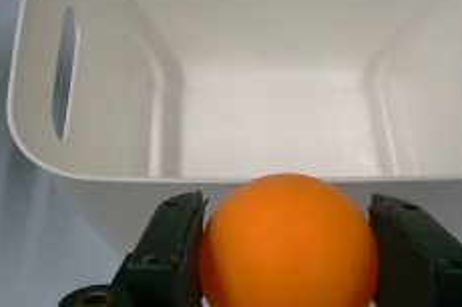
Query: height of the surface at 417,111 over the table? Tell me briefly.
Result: It's 24 mm up.
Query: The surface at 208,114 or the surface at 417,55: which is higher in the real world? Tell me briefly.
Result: The surface at 417,55 is higher.
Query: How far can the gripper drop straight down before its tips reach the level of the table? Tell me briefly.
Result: The tips are 191 mm up.
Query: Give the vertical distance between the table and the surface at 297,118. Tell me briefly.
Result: It's 0 mm up.
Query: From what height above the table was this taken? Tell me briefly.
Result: It's 297 mm up.
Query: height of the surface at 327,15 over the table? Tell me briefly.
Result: Its height is 59 mm.
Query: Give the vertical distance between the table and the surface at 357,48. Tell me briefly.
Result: Its height is 29 mm.
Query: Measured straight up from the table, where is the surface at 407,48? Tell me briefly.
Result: Its height is 44 mm.
